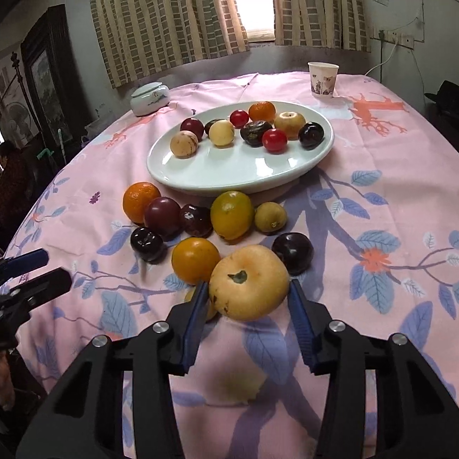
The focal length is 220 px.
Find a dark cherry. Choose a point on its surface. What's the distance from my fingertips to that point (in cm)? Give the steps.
Where the fingertips would meet: at (251, 290), depth ≈ 12.9 cm
Dark cherry: at (292, 247), depth ≈ 15.7 cm
Forward = object depth − fingertip depth = 15.7 − 12.9 = 2.8 cm
Right of the fingertips ≈ 3.0 cm
Down from the fingertips ≈ -2.4 cm
Straight-line distance = √(forward² + right² + down²) = √(2.8² + 3.0² + (-2.4)²) = 4.8 cm
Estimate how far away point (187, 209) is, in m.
0.196
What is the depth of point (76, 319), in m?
0.150
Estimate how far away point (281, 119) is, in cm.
27.4
